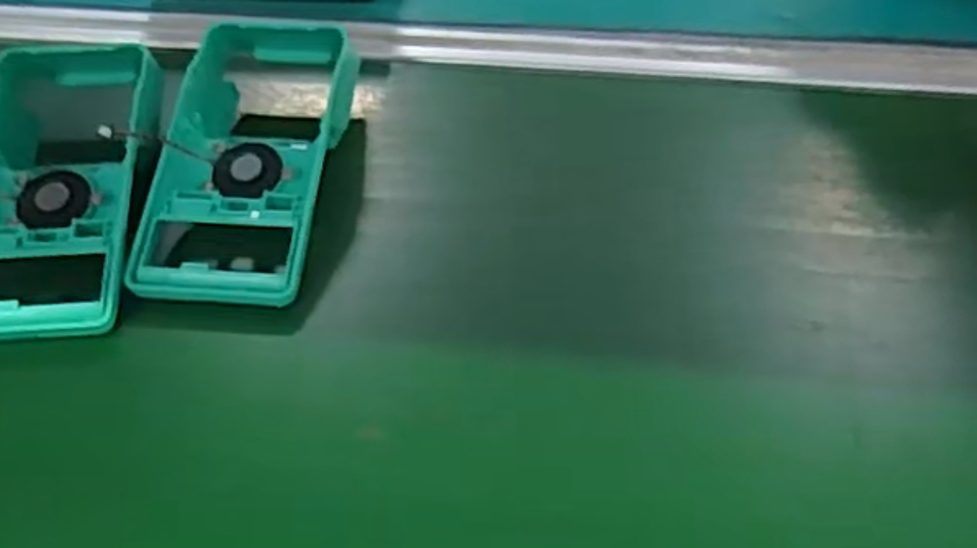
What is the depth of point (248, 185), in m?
0.498
